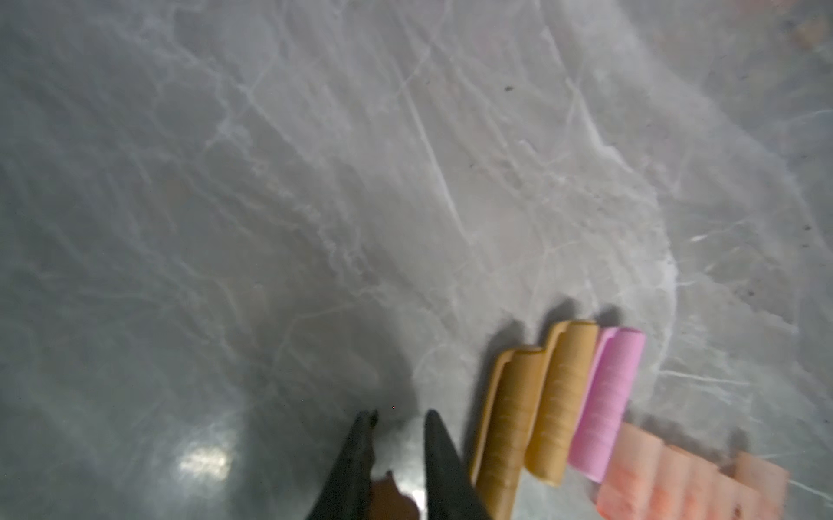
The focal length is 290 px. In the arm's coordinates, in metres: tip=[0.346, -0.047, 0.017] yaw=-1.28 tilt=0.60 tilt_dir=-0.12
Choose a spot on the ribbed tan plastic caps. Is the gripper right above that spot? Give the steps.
Ribbed tan plastic caps: pixel (558, 406)
Where the gripper would land: (399, 419)
Offset right in the image ≈ 0.057 m
Offset up in the image ≈ 0.002 m
Image right, in the arm's axes = (cos(yaw), sin(yaw)) = (cos(-1.28), sin(-1.28)) = (0.287, -0.958)
Image up, in the arm's axes = (-sin(yaw), cos(yaw)) = (0.958, 0.287)
Move = offset right × image right + offset up × image up = 0.057 × (0.287, -0.958) + 0.002 × (0.958, 0.287) = (0.018, -0.054) m
Goal = tip + move = (0.346, -0.047) + (0.018, -0.054) = (0.364, -0.101) m
Distance to move = √(0.018² + (-0.054)²) = 0.057 m
Lined up (within 0.02 m)? 0.057 ≥ 0.02, so no
